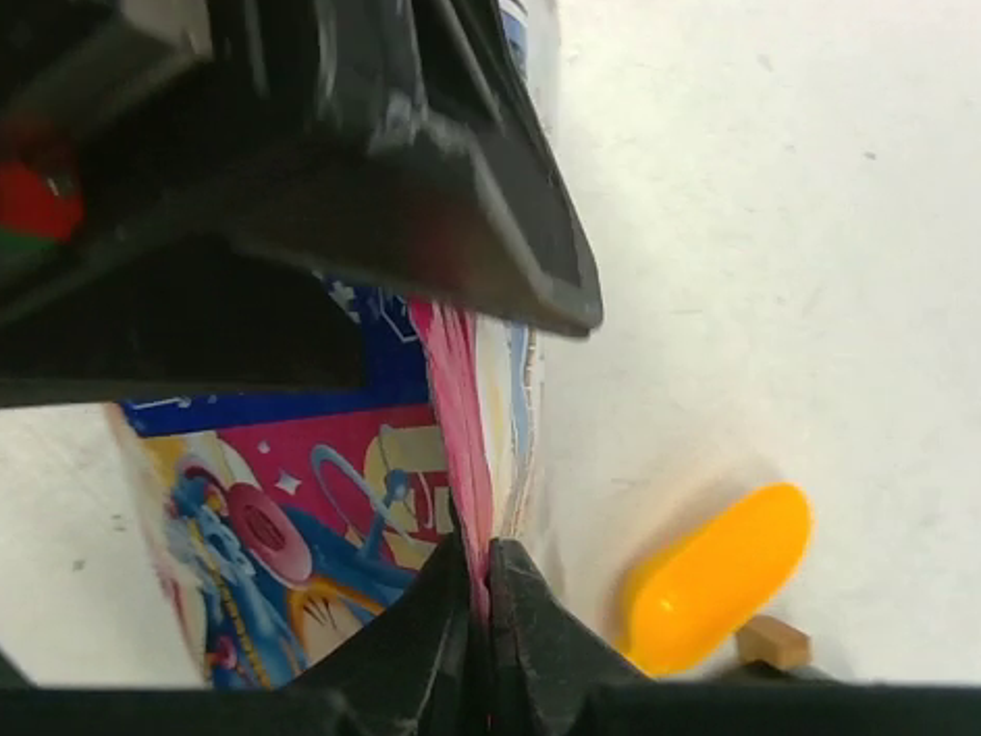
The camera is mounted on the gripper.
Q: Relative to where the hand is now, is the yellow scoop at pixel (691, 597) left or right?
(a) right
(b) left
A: a
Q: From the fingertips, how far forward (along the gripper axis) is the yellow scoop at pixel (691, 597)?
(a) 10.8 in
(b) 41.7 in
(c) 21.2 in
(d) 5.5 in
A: d
